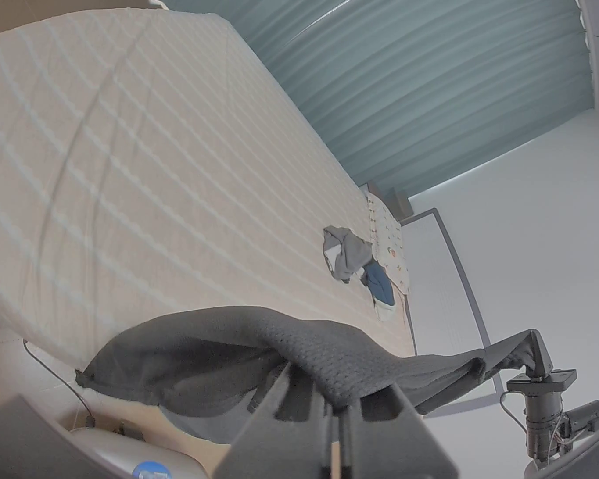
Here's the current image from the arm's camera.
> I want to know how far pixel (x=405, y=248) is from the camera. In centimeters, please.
168
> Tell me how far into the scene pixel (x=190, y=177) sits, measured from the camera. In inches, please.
20
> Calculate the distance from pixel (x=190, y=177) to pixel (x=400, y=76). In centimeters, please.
156
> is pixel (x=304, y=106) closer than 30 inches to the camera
no
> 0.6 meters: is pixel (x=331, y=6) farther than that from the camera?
yes
